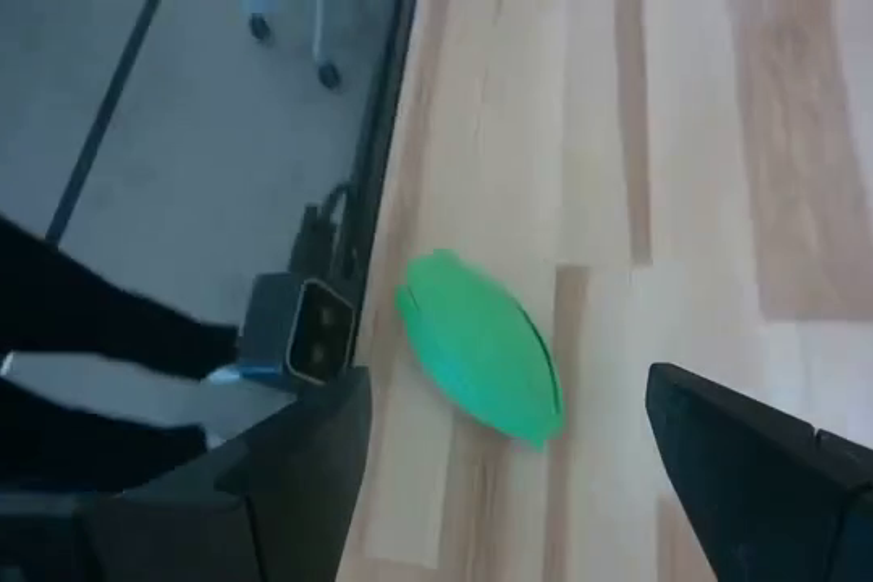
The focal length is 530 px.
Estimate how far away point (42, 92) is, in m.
1.902
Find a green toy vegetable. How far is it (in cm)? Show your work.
Location: (479, 346)
Edges: (409, 263), (555, 433)
Span in pixels = √((555 − 409)² + (433 − 263)²) = 224 px
Real span ≈ 9.1 cm
Depth = focal length × real span ÷ span in pixels = 530 × 9.1 ÷ 224 = 21.5 cm
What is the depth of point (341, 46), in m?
1.597
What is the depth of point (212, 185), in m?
1.530
